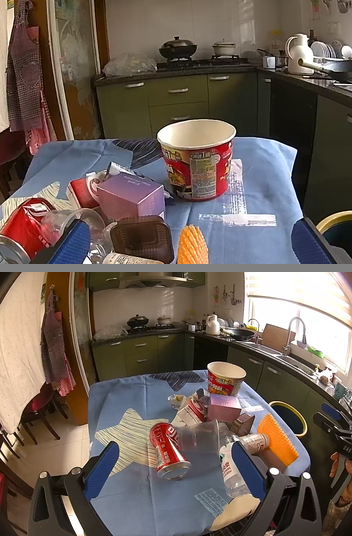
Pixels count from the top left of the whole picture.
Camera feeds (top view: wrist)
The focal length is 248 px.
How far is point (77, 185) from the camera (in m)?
0.338
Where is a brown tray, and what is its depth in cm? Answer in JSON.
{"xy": [144, 239], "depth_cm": 27.0}
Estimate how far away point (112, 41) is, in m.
2.119
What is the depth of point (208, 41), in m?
2.146
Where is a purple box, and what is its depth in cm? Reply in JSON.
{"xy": [132, 197], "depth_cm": 29.4}
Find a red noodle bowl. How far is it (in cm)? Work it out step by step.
Location: (198, 159)
Edges: (164, 160), (231, 160)
Span in pixels = 231 − 164 = 67 px
Real span ≈ 10.8 cm
Distance from the camera = focal length × real span / span in pixels = 248 × 10.8 / 67 = 40.0 cm
